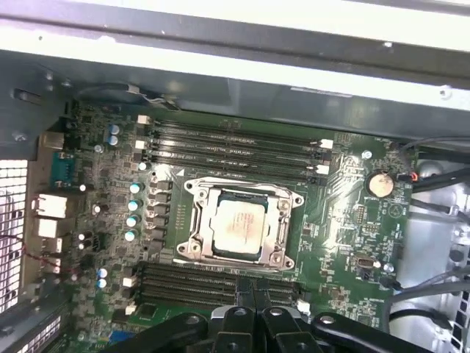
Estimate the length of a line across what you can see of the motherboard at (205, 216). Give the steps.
True span ≈ 29.3 cm
Endpoints: (75, 228), (410, 199)
Span in pixels = √((410 − 75)² + (228 − 199)²) = 336 px
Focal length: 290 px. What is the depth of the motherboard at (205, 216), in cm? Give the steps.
Distance from the camera = focal length × true span / span in pixels = 290 × 29.3 / 336 = 25.3 cm
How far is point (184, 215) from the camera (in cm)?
25.3
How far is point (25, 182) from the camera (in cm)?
21.5
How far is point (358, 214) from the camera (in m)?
0.250
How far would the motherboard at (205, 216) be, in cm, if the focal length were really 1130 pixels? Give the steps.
Distance from the camera = focal length × true span / span in pixels = 1130 × 29.3 / 336 = 98.5 cm
